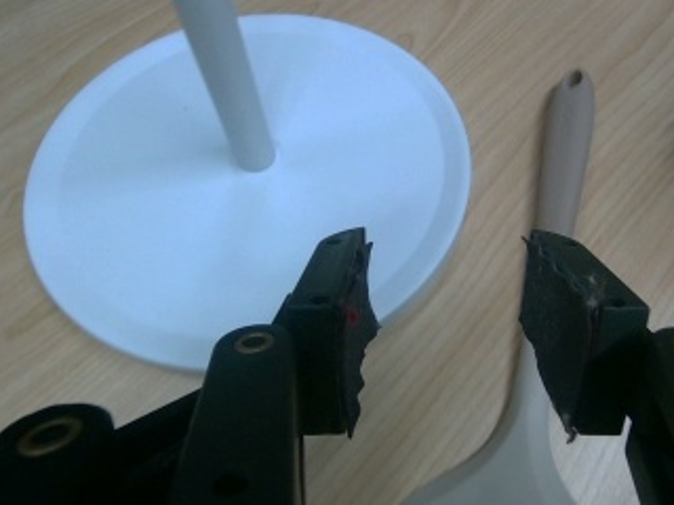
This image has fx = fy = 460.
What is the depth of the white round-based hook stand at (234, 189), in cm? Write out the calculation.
Actual size ~ 20.9 cm
Edges: (26, 245), (463, 128)
Size in pixels = sqrt((463 - 26)**2 + (245 - 128)**2) = 452 px
Depth = focal length * actual size / size in pixels = 460 * 20.9 / 452 = 21.3 cm
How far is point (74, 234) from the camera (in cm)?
20.1
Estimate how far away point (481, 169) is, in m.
0.240
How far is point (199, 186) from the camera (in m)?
0.217
